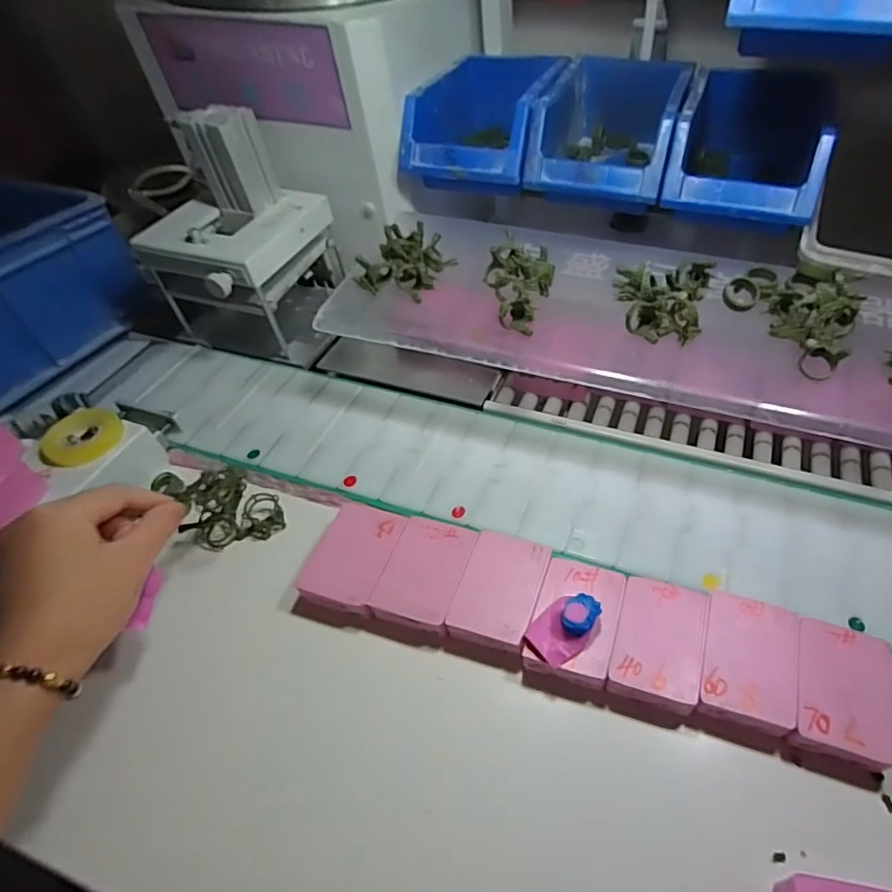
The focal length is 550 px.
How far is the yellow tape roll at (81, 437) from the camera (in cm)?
43.1
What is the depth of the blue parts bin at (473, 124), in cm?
55.3
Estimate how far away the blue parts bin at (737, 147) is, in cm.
48.5
